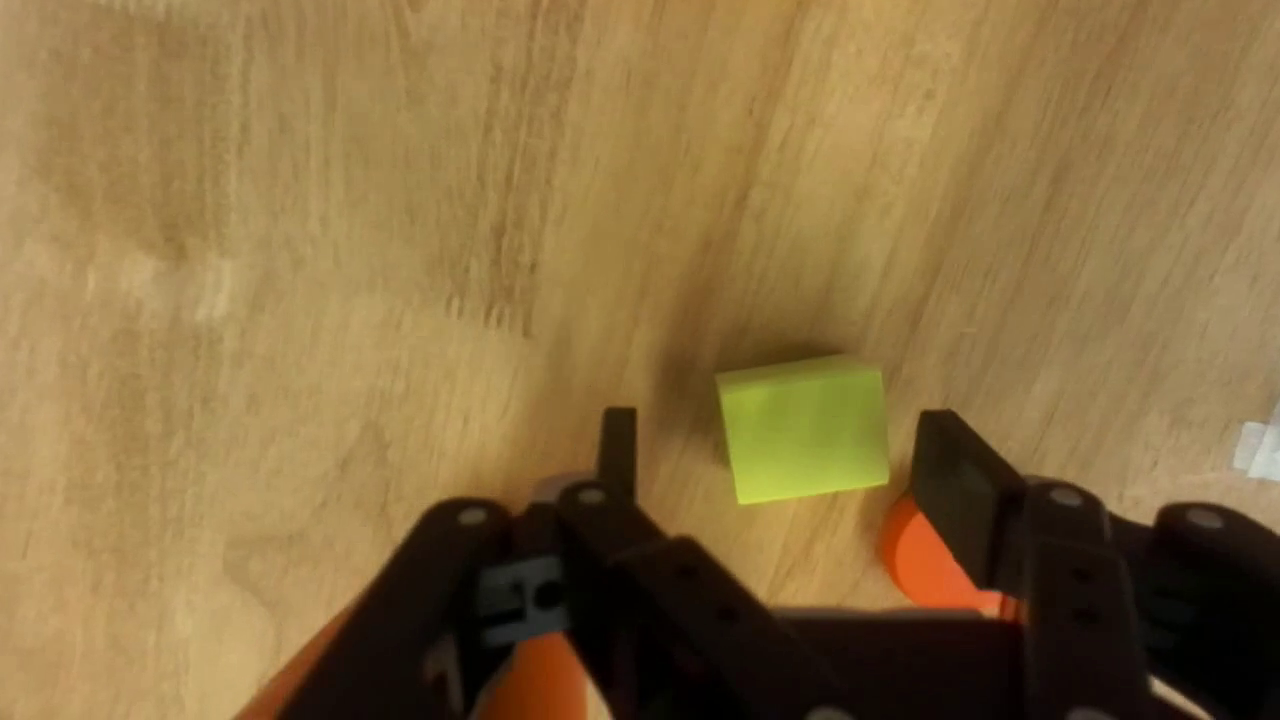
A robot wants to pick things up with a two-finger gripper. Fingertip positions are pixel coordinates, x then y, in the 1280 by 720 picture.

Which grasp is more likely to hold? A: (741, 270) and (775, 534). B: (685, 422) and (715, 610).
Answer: A

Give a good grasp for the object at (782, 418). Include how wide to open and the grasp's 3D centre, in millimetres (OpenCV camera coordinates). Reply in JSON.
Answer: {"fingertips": [[782, 295], [807, 503]], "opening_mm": 54, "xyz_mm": [37, 10, 178]}

